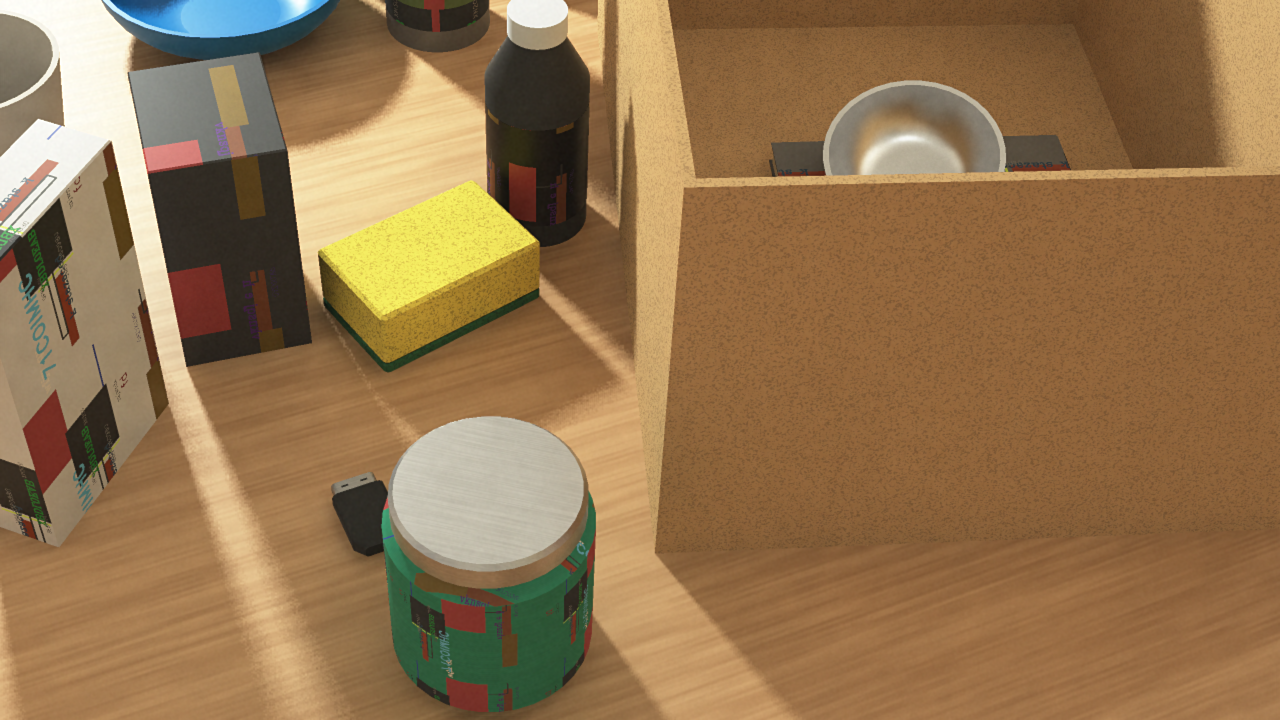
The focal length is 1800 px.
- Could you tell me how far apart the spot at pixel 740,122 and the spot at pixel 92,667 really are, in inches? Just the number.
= 18.8
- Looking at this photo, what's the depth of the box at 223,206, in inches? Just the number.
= 32.5
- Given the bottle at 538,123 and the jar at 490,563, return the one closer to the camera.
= jar
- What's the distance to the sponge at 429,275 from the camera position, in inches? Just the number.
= 34.9
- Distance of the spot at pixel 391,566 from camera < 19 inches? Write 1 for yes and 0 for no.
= 0
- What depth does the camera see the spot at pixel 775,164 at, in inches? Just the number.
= 39.4
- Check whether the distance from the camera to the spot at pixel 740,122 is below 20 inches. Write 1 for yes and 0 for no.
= 0
